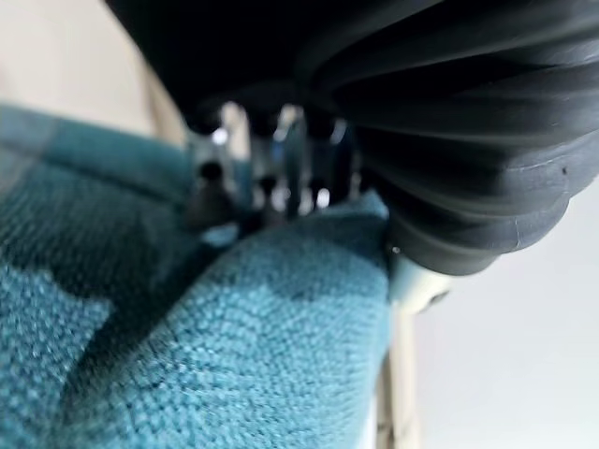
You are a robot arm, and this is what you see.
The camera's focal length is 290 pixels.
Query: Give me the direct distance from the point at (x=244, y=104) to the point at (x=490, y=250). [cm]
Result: It comes to 7.2 cm.
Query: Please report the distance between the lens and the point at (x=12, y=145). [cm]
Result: Somewhere near 7.9 cm.
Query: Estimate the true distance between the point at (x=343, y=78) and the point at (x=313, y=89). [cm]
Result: Estimated: 1.1 cm.
